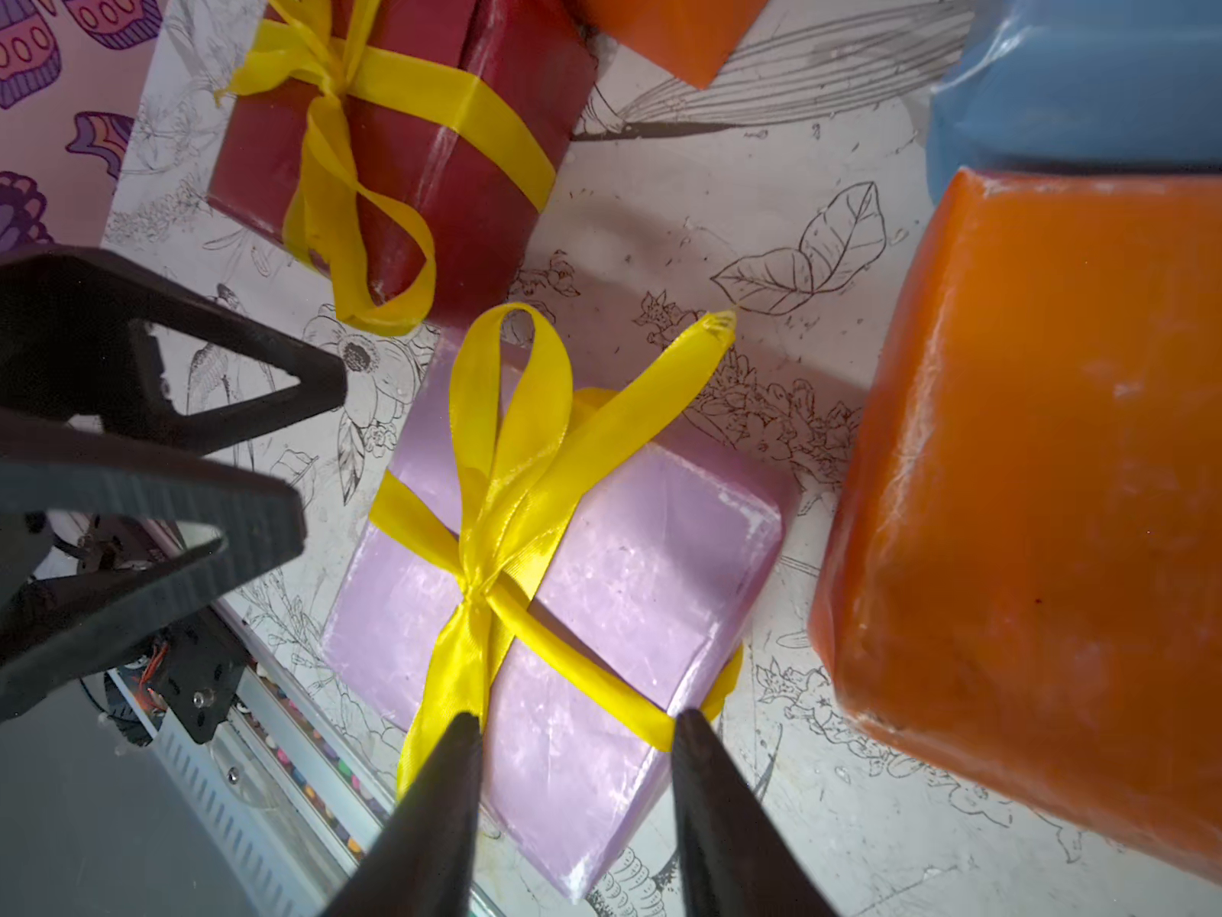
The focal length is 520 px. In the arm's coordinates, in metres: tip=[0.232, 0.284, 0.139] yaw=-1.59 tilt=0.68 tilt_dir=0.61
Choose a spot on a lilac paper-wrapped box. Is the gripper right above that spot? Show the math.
Lilac paper-wrapped box: at (670, 545)
Where the gripper would land: (662, 655)
Offset right in the picture ≈ 0.002 m
Offset up in the picture ≈ 0.028 m
Picture right, in the arm's axes = (cos(yaw), sin(yaw)) = (cos(-1.59), sin(-1.59)) = (-0.019, -1.000)
Picture up, in the arm's axes = (-sin(yaw), cos(yaw)) = (1.000, -0.019)
Move = offset right × picture right + offset up × picture up = 0.002 × (-0.019, -1.000) + 0.028 × (1.000, -0.019) = (0.028, -0.003) m
Goal = tip + move = (0.232, 0.284) + (0.028, -0.003) = (0.260, 0.281) m
Distance to move = √(0.028² + (-0.003)²) = 0.028 m
Lined up (within 0.02 m)? 0.028 ≥ 0.02, so no
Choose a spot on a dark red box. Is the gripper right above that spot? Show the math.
Dark red box: at (507, 40)
Where the gripper would land: (662, 655)
Offset right in the picture ≈ -0.060 m
Offset up in the picture ≈ 0.198 m
Picture right, in the arm's axes = (cos(yaw), sin(yaw)) = (cos(-1.59), sin(-1.59)) = (-0.019, -1.000)
Picture up, in the arm's axes = (-sin(yaw), cos(yaw)) = (1.000, -0.019)
Move = offset right × picture right + offset up × picture up = -0.060 × (-0.019, -1.000) + 0.198 × (1.000, -0.019) = (0.199, 0.056) m
Goal = tip + move = (0.232, 0.284) + (0.199, 0.056) = (0.431, 0.340) m
Distance to move = √(0.199² + 0.056²) = 0.207 m
Lined up (within 0.02 m)? 0.207 ≥ 0.02, so no
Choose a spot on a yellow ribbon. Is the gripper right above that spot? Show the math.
Yellow ribbon: at (431, 90)
Where the gripper would land: (662, 655)
Offset right in the picture ≈ -0.090 m
Offset up in the picture ≈ 0.184 m
Picture right, in the arm's axes = (cos(yaw), sin(yaw)) = (cos(-1.59), sin(-1.59)) = (-0.019, -1.000)
Picture up, in the arm's axes = (-sin(yaw), cos(yaw)) = (1.000, -0.019)
Move = offset right × picture right + offset up × picture up = -0.090 × (-0.019, -1.000) + 0.184 × (1.000, -0.019) = (0.186, 0.087) m
Goal = tip + move = (0.232, 0.284) + (0.186, 0.087) = (0.418, 0.371) m
Distance to move = √(0.186² + 0.087²) = 0.205 m
Lined up (within 0.02 m)? 0.205 ≥ 0.02, so no
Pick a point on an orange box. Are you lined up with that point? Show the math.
Orange box: at (1068, 613)
Where the gripper would land: (662, 655)
Offset right in the picture ≈ 0.089 m
Offset up in the picture ≈ 0.020 m
Picture right, in the arm's axes = (cos(yaw), sin(yaw)) = (cos(-1.59), sin(-1.59)) = (-0.019, -1.000)
Picture up, in the arm's axes = (-sin(yaw), cos(yaw)) = (1.000, -0.019)
Move = offset right × picture right + offset up × picture up = 0.089 × (-0.019, -1.000) + 0.020 × (1.000, -0.019) = (0.018, -0.089) m
Goal = tip + move = (0.232, 0.284) + (0.018, -0.089) = (0.250, 0.195) m
Distance to move = √(0.018² + (-0.089)²) = 0.091 m
Lined up (within 0.02 m)? 0.091 ≥ 0.02, so no
